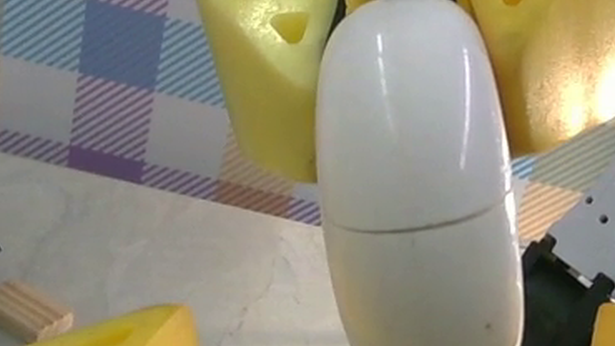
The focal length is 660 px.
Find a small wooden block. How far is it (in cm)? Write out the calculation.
Pixel: (12, 305)
Opposite edges: (12, 333), (36, 292)
Size in the image = √((36 - 12)² + (333 - 292)²) = 48 px
Actual size ≈ 3.1 cm
Depth = focal length · actual size / size in the image = 660 · 3.1 / 48 = 42.6 cm
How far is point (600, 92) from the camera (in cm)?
9.7
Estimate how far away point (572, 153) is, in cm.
74.6
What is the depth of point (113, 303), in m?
0.51
